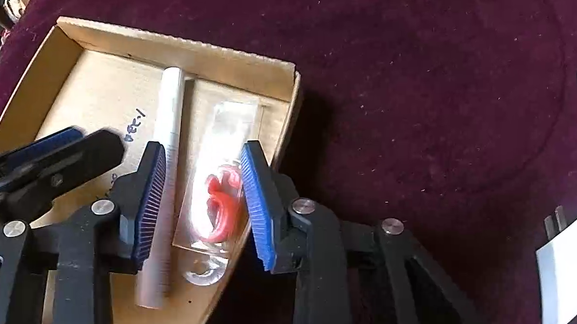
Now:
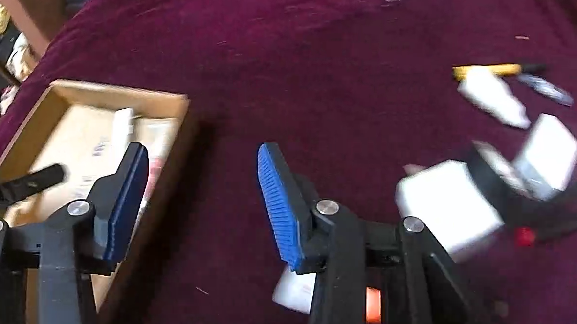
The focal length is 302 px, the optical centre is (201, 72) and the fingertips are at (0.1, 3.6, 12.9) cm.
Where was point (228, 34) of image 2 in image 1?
out of view
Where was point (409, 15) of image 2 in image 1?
out of view
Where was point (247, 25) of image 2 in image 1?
out of view
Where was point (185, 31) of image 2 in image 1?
out of view
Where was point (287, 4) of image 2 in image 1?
out of view
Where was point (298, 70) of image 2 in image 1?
[415, 30]
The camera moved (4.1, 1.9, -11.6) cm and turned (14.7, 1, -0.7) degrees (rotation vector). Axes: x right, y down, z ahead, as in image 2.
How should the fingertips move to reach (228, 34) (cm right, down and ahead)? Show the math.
Same point in image 1: out of view, so can't triangulate
Depth: about 33.8 cm
Right of the camera = (x - centre x) * depth / focal length = (228 - 201) * 33.8 / 302 = 3.0 cm
Down from the camera = (y - centre y) * depth / focal length = (34 - 72) * 33.8 / 302 = -4.3 cm
Offset = (right, down, depth) - fingertips = (3.0, -4.3, 33.8) - (0.1, 3.6, 12.9) = (2.9, -7.9, 20.9) cm
Between the fingers? no
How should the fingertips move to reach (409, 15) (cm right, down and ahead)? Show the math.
Same point in image 1: out of view, so can't triangulate
Depth: about 25.4 cm
Right of the camera: about 21.5 cm
Down from the camera: about -5.9 cm
Offset = (right, down, depth) - fingertips = (21.5, -5.9, 25.4) - (0.1, 3.6, 12.9) = (21.4, -9.5, 12.5) cm
Between the fingers? no
